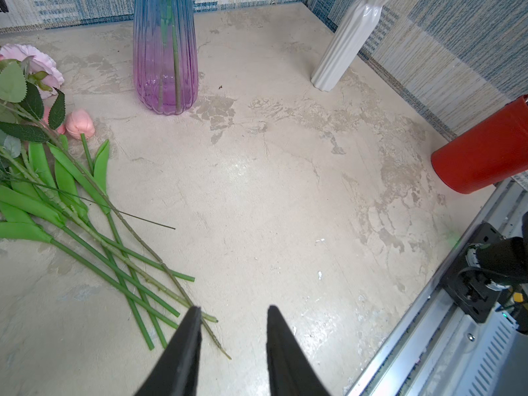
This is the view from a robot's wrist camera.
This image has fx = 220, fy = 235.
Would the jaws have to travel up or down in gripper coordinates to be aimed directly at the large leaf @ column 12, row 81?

In the gripper's frame, pointing straight at the large leaf @ column 12, row 81 requires the gripper to move up.

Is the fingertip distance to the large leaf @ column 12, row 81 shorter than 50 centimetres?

Yes

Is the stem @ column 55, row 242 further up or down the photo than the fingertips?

In the photo, the stem @ column 55, row 242 appears further up.

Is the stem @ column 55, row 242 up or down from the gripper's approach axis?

In the gripper's own frame, the vertical direction toward the stem @ column 55, row 242 is down.

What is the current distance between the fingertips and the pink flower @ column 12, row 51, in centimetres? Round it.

Something like 43 centimetres.

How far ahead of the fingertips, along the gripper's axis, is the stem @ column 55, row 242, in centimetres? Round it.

14 centimetres ahead.

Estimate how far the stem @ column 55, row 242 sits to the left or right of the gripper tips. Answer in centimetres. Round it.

21 centimetres to the left to line up with the stem @ column 55, row 242.

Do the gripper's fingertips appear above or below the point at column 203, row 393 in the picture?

In the picture, the gripper's fingertips are above the point at column 203, row 393.

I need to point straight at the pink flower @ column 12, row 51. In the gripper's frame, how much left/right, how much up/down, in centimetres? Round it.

Aligning the claw with the pink flower @ column 12, row 51 in the gripper's own frame takes 30 centimetres to the left and 11 centimetres up.

